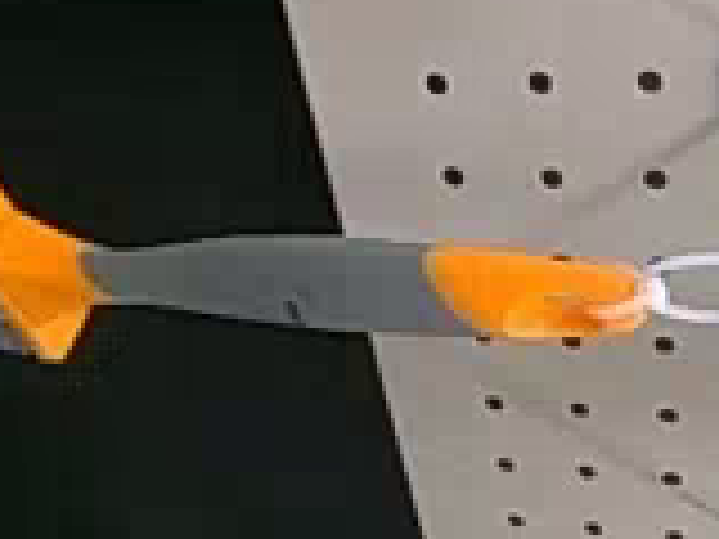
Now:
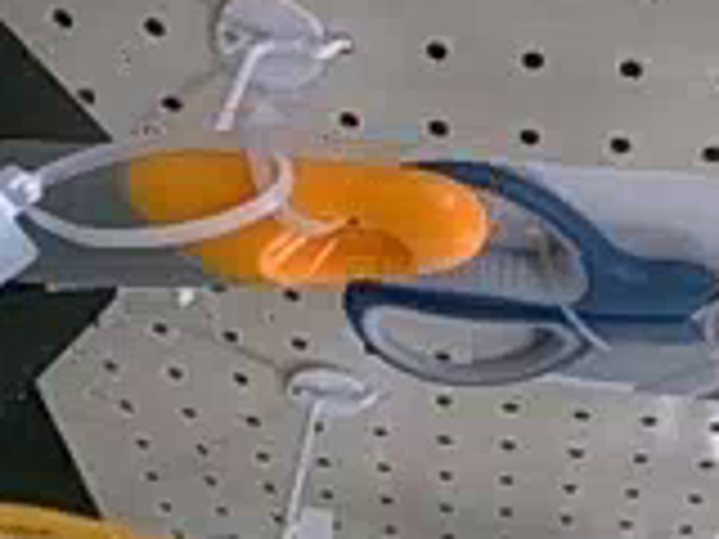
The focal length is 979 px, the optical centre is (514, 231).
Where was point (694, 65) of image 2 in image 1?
out of view
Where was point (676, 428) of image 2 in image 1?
out of view
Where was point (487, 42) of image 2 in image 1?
out of view
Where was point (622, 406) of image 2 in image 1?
out of view
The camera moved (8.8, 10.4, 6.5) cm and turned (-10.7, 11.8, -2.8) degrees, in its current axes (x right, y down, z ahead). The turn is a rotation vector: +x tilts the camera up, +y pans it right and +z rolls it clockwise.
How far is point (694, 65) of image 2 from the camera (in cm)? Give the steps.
Match in image 1: out of view, so can't triangulate
Depth ≈ 28.5 cm
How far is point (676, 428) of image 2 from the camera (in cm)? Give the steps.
Match in image 1: out of view, so can't triangulate
Depth ≈ 40.8 cm
